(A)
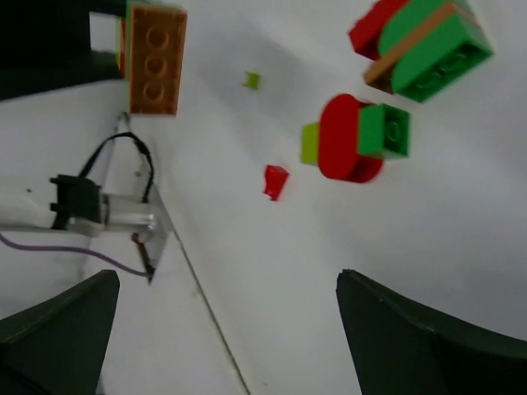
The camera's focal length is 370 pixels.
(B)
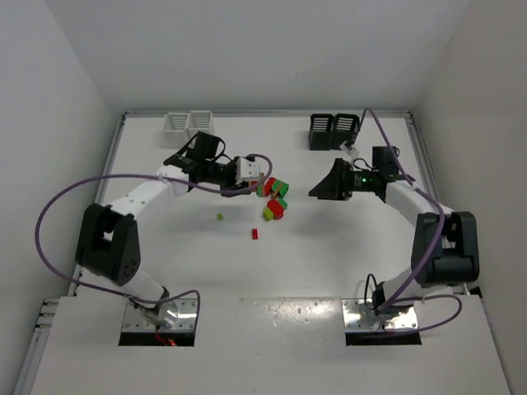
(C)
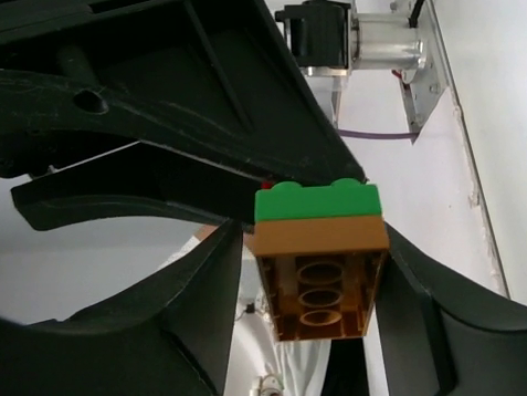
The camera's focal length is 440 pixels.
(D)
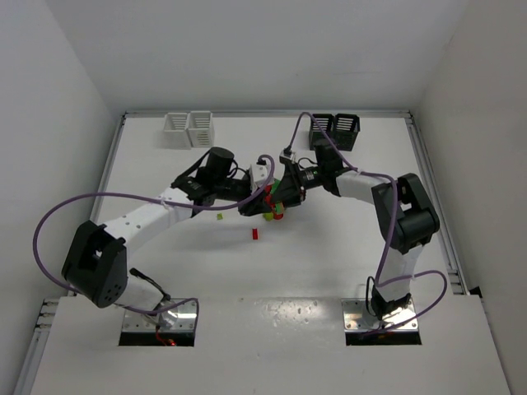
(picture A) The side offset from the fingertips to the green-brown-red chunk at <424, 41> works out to 118 mm right.
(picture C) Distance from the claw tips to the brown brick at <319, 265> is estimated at 37 mm.
